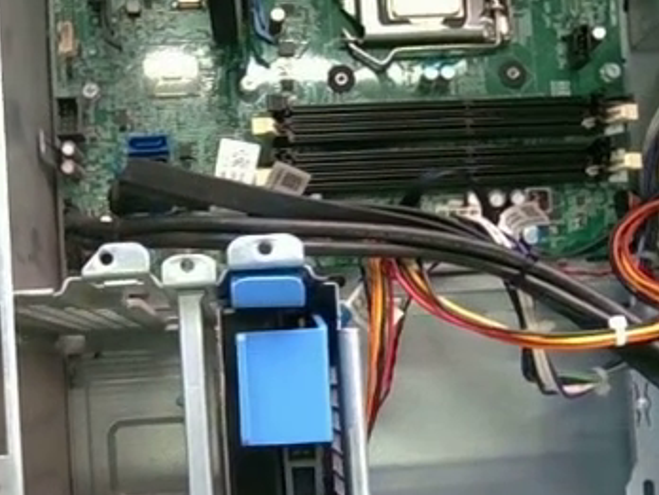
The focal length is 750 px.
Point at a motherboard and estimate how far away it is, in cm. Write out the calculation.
Pixel: (370, 46)
Opposite edges: (53, 72), (623, 72)
Span in pixels = 623 - 53 = 570 px
True span: about 24.3 cm
Distance from the camera = focal length * true span / span in pixels = 750 * 24.3 / 570 = 32.0 cm
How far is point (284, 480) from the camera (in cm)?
17.6
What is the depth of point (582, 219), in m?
0.322
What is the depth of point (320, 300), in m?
0.181
